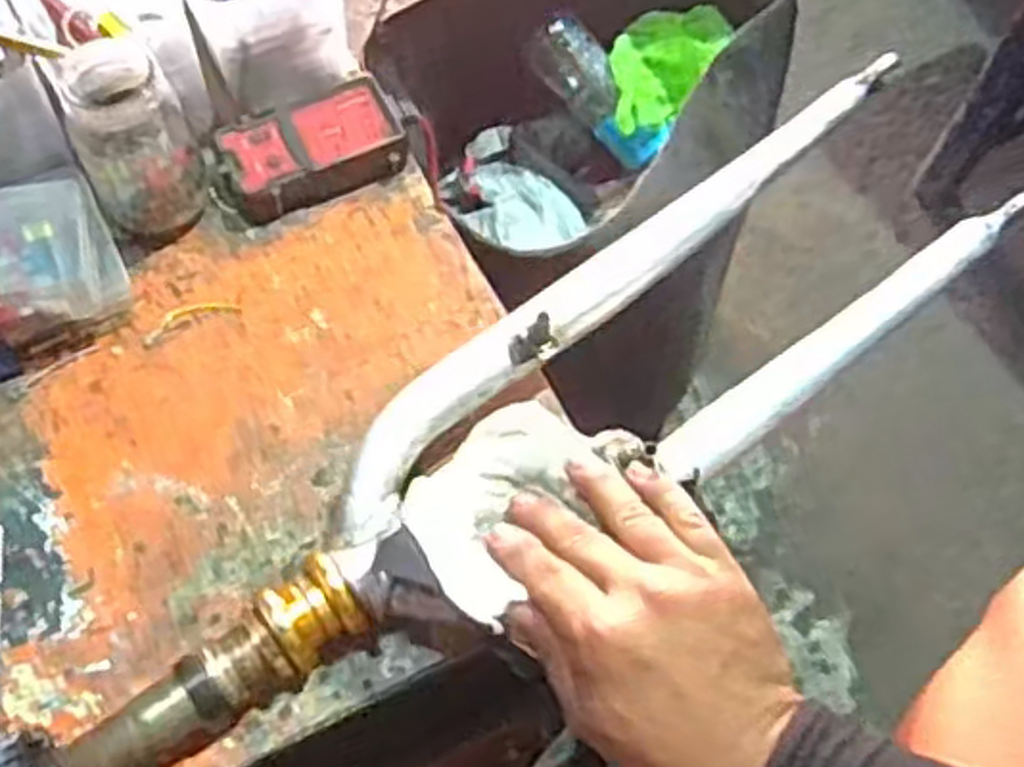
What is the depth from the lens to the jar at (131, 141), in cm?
61.8
